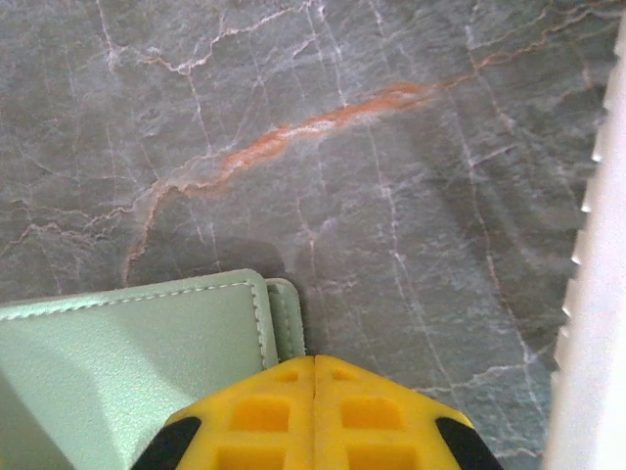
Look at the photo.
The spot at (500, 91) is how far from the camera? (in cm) Estimated at 7.8cm.
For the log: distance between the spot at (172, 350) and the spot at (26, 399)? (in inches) I'd say 1.6in.
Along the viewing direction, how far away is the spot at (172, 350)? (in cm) 9.1cm, roughly.
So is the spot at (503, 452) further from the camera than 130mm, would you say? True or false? false
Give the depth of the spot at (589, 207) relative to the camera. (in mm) Roughly 74mm.
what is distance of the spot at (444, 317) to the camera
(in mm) The spot at (444, 317) sits about 85mm away.
